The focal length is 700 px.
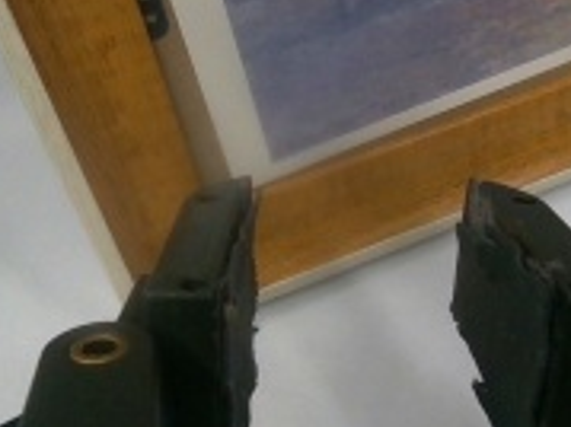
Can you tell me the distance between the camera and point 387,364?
179 millimetres

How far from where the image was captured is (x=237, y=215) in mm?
95

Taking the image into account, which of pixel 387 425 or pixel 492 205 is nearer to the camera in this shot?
pixel 492 205

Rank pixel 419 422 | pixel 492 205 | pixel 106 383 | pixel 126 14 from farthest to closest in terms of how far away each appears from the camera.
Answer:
pixel 419 422 → pixel 126 14 → pixel 492 205 → pixel 106 383

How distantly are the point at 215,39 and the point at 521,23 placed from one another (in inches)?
3.04

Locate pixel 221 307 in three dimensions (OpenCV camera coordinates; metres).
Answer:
(-0.007, 0.010, 0.077)

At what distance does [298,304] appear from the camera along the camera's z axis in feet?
0.621

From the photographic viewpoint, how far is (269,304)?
0.623 feet

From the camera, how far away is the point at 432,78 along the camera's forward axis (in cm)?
17.1

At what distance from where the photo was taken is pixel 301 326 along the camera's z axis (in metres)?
0.186

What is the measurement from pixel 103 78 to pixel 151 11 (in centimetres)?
2.0

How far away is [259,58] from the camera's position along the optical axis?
0.155 m

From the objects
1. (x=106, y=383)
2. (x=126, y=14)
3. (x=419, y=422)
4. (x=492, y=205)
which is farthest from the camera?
(x=419, y=422)

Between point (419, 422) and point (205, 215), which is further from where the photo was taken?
point (419, 422)

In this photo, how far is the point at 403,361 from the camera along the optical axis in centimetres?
17.9

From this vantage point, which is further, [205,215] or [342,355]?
[342,355]

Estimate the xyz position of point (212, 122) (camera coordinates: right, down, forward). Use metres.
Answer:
(-0.017, -0.021, 0.158)

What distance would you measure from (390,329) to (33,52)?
115 millimetres

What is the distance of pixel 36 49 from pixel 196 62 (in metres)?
0.043

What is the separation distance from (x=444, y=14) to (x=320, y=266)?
0.070 metres

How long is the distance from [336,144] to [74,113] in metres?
0.069

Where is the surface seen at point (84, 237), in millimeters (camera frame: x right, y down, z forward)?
(-59, 7, 204)

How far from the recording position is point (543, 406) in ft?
0.247
